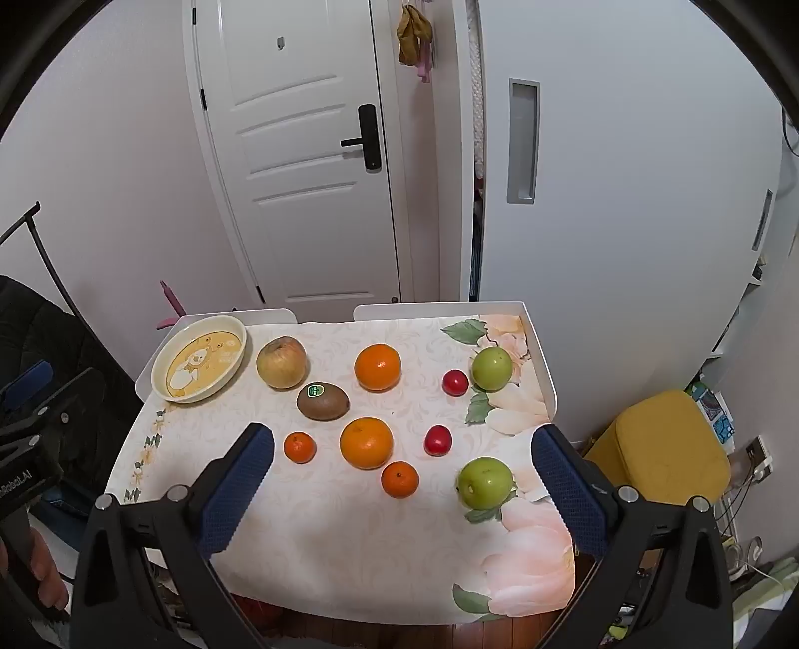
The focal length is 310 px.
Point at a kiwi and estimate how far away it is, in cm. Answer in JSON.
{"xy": [322, 401], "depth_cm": 34.9}
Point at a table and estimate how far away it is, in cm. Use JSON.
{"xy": [350, 564], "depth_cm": 23.5}
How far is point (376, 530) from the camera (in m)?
0.262
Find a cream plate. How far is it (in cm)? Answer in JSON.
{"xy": [161, 372], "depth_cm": 41.7}
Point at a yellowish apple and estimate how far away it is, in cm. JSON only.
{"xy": [281, 362], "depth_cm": 37.1}
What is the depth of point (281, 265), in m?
1.400
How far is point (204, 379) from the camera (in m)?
0.421
